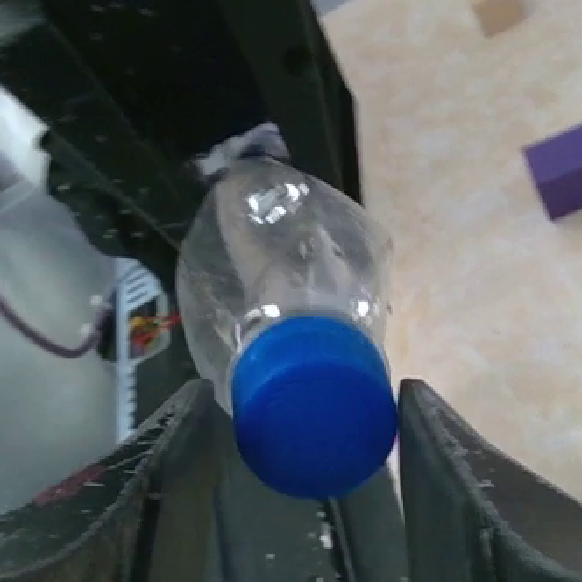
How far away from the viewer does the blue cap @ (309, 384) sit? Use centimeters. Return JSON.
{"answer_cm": 12.9}

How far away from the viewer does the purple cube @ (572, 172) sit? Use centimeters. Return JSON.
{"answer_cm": 40.0}

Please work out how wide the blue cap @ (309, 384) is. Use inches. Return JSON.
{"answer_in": 1.1}

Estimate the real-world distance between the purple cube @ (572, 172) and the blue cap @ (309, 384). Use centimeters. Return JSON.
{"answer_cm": 31.1}

